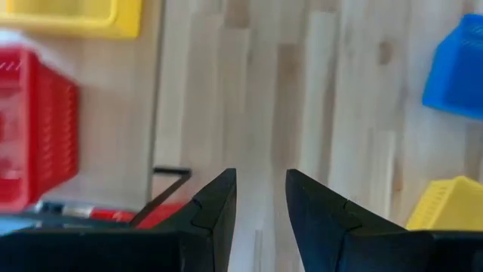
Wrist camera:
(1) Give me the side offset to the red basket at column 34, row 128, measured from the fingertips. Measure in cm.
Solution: left by 15.7
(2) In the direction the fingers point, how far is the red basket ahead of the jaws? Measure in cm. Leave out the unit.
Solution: 6.4
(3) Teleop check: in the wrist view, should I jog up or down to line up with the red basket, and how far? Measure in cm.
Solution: up by 0.4
